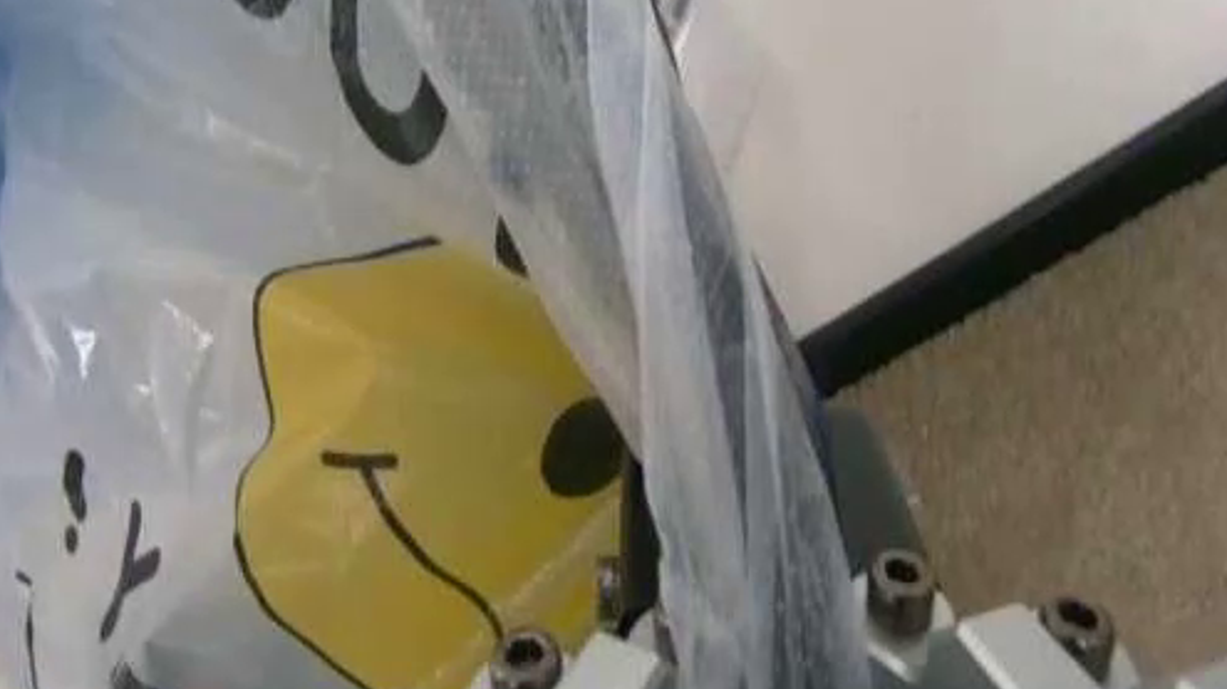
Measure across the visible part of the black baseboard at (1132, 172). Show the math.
True span ~ 4.2 cm
Edges: (1118, 148), (1151, 203)
Apparent span = sqrt((1151 - 1118)**2 + (203 - 148)**2) = 64 px
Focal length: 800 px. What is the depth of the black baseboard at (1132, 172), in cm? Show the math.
Depth = focal length * true span / apparent span = 800 * 4.2 / 64 = 52.5 cm
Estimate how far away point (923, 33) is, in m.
0.430
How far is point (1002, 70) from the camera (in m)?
0.454
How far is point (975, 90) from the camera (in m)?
0.458
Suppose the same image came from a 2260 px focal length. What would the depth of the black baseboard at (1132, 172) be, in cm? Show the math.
Depth = focal length * true span / apparent span = 2260 * 4.2 / 64 = 148.3 cm
